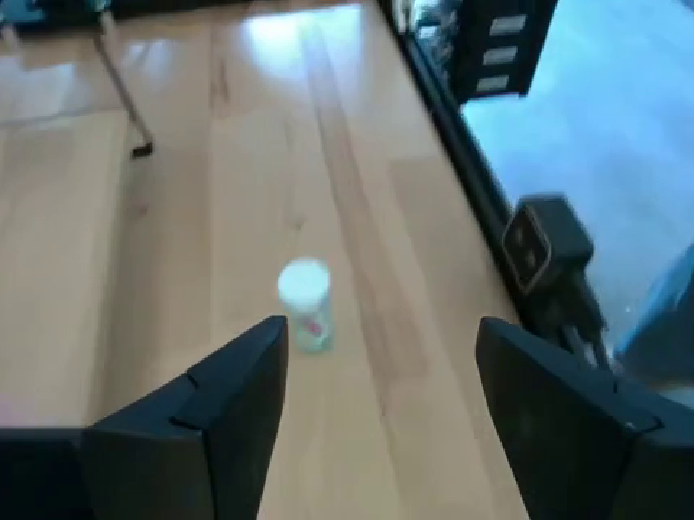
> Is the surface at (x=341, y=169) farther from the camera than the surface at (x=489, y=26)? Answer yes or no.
No.
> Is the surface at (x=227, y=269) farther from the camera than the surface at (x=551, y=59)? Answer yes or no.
No.
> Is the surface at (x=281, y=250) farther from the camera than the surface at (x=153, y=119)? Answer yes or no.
No.
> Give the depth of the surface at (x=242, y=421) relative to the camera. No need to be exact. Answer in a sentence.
Its depth is about 72 mm.
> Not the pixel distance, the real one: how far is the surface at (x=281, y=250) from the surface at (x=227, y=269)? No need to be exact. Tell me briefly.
Around 39 mm, point to point.
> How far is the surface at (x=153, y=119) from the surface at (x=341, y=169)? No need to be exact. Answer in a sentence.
It comes to 187 mm.
